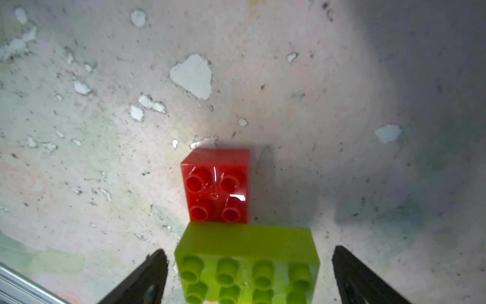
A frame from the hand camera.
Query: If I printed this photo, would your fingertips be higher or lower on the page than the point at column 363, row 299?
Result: higher
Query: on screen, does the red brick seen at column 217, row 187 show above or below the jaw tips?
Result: above
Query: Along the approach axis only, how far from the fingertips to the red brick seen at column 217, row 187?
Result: approx. 0.006 m
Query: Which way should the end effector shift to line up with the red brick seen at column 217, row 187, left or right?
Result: left
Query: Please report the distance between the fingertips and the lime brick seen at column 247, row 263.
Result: approx. 0.018 m
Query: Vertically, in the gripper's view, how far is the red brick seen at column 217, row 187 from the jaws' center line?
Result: 0.038 m up
